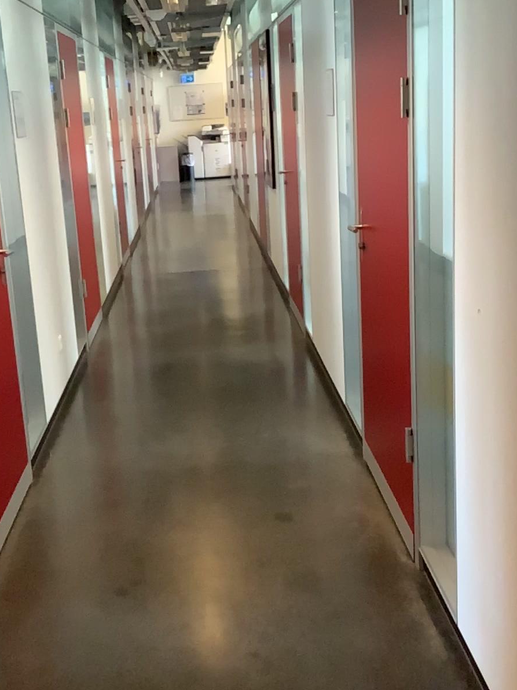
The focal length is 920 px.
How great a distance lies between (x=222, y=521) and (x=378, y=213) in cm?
132

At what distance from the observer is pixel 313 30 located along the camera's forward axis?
4.48m

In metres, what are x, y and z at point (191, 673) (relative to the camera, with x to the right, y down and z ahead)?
(-0.19, 0.93, 2.65)

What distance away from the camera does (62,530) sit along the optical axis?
3.58 metres

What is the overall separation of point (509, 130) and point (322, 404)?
10.2 feet

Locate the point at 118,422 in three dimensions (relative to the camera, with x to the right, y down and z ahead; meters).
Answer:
(-0.74, 0.40, 4.84)

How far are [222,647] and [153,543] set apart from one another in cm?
75

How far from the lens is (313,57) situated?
4534mm

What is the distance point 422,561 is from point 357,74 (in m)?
1.84

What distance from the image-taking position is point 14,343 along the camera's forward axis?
3972mm

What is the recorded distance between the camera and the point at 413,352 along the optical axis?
3.09m

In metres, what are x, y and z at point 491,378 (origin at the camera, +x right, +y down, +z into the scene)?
(0.54, 0.08, 2.19)

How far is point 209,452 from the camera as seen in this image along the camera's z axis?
14.3 feet

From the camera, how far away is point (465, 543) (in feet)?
8.23

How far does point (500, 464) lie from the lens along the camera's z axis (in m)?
2.18

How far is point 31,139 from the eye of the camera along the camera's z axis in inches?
176
